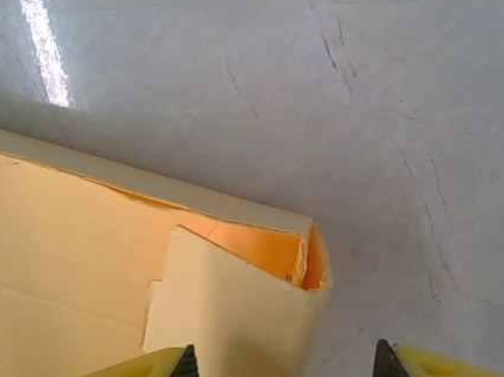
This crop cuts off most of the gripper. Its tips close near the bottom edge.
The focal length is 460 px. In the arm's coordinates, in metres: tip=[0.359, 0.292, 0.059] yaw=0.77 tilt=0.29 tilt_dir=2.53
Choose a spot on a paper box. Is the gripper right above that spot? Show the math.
Paper box: pixel (61, 263)
Going straight down, the gripper lands at: (286, 369)
Gap right in the image ≈ -0.072 m
Gap up in the image ≈ 0.006 m
Image right, in the arm's axes = (cos(yaw), sin(yaw)) = (cos(0.77), sin(0.77)) = (0.718, 0.696)
Image up, in the arm's axes = (-sin(yaw), cos(yaw)) = (-0.696, 0.718)
Move = gap right × image right + gap up × image up = -0.072 × (0.718, 0.696) + 0.006 × (-0.696, 0.718) = (-0.056, -0.046) m
New position = tip + move = (0.359, 0.292) + (-0.056, -0.046) = (0.303, 0.246) m
Distance to move = √((-0.056)² + (-0.046)²) = 0.072 m
Lined up (within 0.02 m)? 0.072 ≥ 0.02, so no
